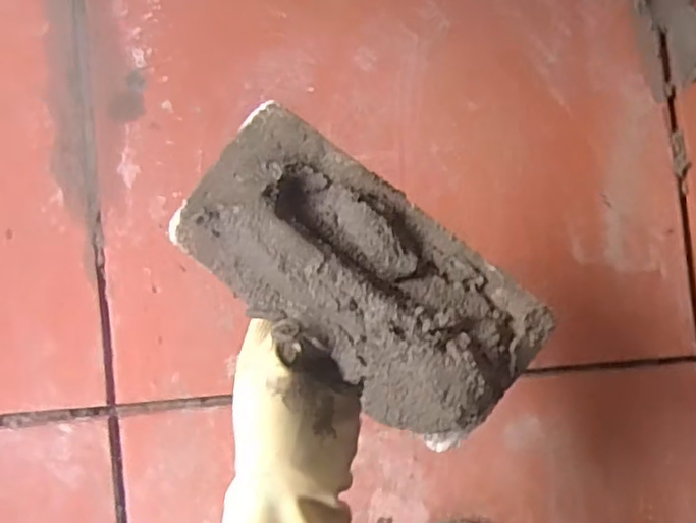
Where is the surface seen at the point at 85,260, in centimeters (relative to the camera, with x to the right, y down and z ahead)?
(-23.3, -0.2, 58.0)

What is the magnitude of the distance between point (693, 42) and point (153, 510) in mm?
602

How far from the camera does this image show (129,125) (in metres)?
0.57

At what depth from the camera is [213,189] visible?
366 millimetres

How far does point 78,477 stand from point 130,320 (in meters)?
0.14

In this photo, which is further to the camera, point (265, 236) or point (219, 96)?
point (219, 96)

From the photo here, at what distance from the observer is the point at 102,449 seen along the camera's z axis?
58.0 cm

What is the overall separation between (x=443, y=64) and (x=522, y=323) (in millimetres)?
278

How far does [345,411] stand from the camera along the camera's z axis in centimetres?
36.5

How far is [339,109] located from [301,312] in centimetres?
24.7

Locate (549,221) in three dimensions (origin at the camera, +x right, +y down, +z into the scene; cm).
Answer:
(17.1, -3.4, 54.4)

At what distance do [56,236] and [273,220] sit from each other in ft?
1.06

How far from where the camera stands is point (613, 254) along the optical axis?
540 millimetres

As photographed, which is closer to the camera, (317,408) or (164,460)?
(317,408)

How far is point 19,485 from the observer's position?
594 millimetres

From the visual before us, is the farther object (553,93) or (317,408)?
(553,93)

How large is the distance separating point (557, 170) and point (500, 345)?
0.24 meters

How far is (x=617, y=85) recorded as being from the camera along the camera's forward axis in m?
0.53

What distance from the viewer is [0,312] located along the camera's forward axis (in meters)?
0.59

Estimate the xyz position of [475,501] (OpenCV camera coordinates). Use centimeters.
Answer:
(10.7, 19.9, 55.2)

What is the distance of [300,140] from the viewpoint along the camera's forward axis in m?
0.36
